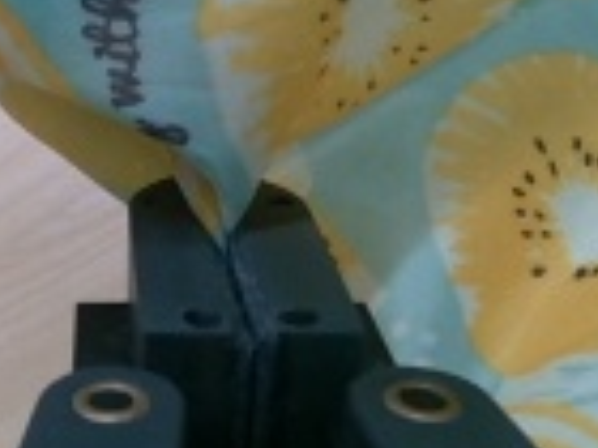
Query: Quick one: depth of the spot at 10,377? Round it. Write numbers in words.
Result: twenty-seven centimetres
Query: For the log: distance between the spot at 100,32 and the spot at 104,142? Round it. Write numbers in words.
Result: two centimetres
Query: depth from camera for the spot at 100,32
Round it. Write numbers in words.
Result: nine centimetres
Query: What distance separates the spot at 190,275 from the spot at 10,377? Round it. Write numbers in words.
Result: twenty centimetres
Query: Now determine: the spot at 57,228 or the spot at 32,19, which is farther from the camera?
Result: the spot at 57,228
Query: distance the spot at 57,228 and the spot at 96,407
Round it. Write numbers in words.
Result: twenty-five centimetres
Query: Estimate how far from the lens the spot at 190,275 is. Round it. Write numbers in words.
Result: nine centimetres
